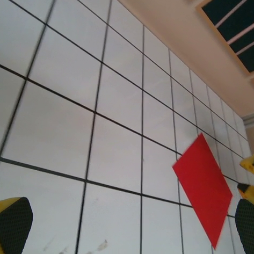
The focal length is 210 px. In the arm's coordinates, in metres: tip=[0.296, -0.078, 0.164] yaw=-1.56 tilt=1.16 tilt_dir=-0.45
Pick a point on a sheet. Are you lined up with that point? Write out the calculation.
Sheet: at (204, 185)
Where the gripper would land if lowered straight down: (11, 226)
Offset right in the image ≈ 0.372 m
Offset up in the image ≈ 0.102 m
Image right, in the arm's axes = (cos(yaw), sin(yaw)) = (cos(-1.56), sin(-1.56)) = (0.011, -1.000)
Image up, in the arm's axes = (-sin(yaw), cos(yaw)) = (1.000, 0.011)
Move = offset right × image right + offset up × image up = 0.372 × (0.011, -1.000) + 0.102 × (1.000, 0.011) = (0.106, -0.371) m
Target = tip + move = (0.296, -0.078) + (0.106, -0.371) = (0.402, -0.449) m
Length of the move = √(0.106² + (-0.371)²) = 0.386 m
Lined up (within 0.02 m)? 0.386 ≥ 0.02, so no
